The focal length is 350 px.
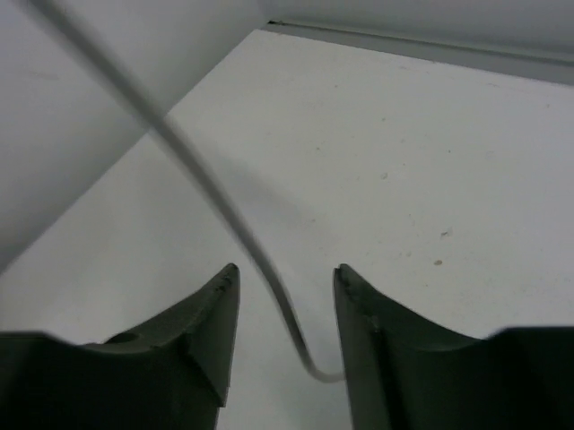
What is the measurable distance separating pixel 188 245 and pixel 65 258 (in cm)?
25.1

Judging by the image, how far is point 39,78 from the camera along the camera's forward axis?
60.3 centimetres

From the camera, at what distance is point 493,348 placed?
4.0 centimetres

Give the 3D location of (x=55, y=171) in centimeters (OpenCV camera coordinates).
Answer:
(-45.9, -8.9, 67.8)

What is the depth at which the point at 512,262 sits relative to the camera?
0.851ft

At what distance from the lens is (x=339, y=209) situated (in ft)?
1.17

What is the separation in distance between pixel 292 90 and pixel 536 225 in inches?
14.13

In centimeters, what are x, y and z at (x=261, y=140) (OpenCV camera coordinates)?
(-4.1, -10.5, 47.8)

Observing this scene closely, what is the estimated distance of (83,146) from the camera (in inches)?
27.10

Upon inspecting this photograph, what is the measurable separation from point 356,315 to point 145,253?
1.346 feet

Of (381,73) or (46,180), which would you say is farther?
(46,180)

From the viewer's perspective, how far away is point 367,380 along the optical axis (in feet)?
0.30

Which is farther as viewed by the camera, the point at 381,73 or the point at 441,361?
the point at 381,73

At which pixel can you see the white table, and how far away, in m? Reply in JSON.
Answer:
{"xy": [430, 160], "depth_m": 0.340}

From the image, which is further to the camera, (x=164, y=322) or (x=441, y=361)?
(x=164, y=322)

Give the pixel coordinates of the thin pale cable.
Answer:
[206, 178]

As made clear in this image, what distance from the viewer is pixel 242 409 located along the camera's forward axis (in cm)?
28.8

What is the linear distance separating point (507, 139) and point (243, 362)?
0.31 m

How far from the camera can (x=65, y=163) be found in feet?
2.24
